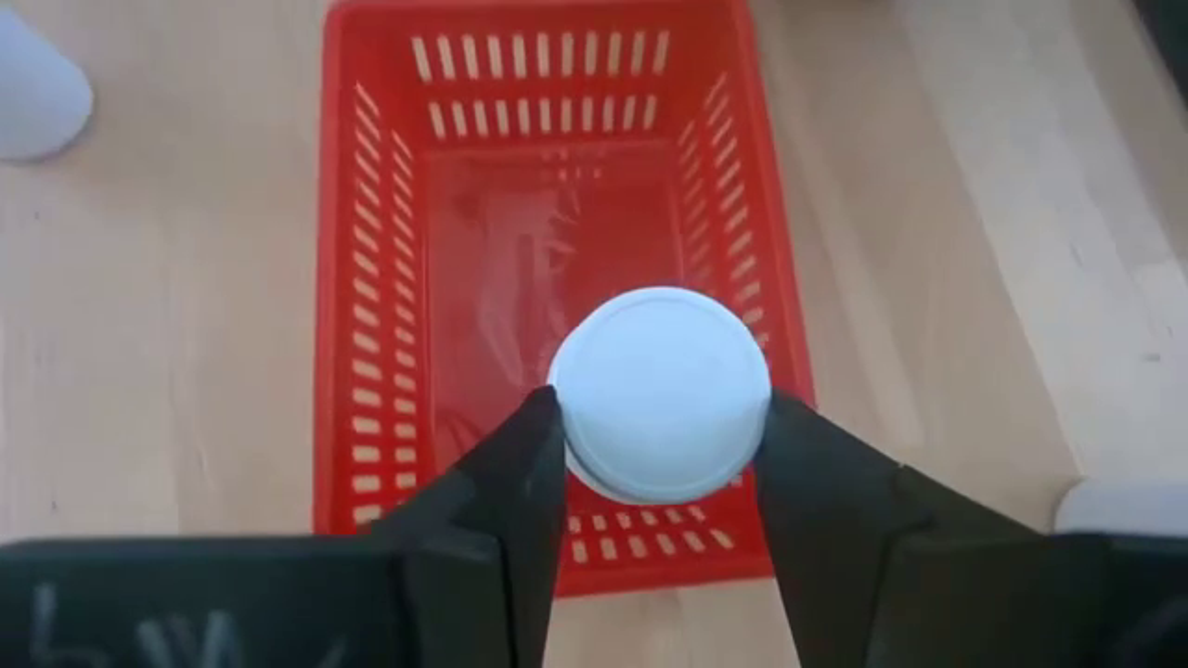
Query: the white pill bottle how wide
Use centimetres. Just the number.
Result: 3.4
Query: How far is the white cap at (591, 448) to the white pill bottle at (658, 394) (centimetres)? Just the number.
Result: 1.4
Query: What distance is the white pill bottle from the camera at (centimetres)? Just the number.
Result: 9.6
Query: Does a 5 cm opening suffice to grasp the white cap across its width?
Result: Yes.
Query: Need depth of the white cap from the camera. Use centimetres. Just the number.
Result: 9.6
